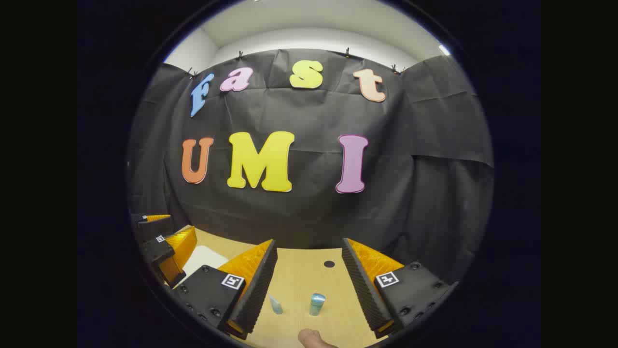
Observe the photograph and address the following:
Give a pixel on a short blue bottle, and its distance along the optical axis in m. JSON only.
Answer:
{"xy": [317, 304], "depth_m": 0.334}

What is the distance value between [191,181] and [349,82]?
111.6 centimetres

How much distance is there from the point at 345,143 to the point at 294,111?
31.2cm

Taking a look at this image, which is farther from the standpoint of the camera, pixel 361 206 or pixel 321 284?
pixel 361 206

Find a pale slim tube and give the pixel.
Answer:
[275, 305]

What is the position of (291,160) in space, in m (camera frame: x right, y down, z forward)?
(-0.061, -0.153, 0.734)

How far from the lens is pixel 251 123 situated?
2.330ft

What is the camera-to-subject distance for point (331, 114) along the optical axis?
726mm

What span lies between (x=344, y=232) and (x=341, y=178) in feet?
1.125

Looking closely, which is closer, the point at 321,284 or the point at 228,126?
the point at 321,284

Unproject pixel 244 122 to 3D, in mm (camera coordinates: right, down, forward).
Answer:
(-312, -392, 715)

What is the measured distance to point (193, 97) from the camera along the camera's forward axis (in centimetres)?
67.4

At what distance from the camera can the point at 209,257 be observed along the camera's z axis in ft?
2.024

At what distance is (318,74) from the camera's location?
0.688 m

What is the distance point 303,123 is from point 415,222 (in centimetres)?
94.8

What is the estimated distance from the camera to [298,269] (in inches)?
25.68

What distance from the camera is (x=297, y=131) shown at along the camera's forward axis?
2.360ft

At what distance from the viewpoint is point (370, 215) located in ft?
2.745
